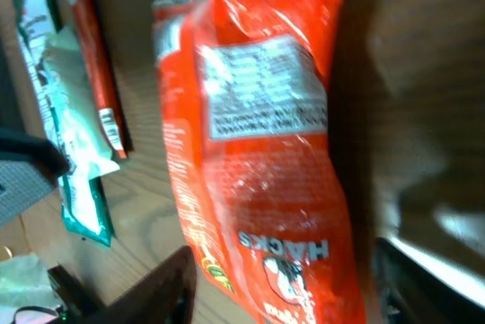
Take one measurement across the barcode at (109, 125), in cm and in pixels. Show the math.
Actual span: about 3.2 cm
Edges: (104, 109), (118, 149)
Span in the image = sqrt((118 - 104)^2 + (149 - 109)^2) = 42 px
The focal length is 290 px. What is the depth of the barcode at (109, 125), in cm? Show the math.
Depth = focal length * actual span / span in the image = 290 * 3.2 / 42 = 22.1 cm
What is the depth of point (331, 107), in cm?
10.9
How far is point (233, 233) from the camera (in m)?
0.099
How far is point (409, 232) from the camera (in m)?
0.100
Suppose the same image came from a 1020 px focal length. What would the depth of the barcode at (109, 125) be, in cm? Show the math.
Depth = focal length * actual span / span in the image = 1020 * 3.2 / 42 = 77.7 cm
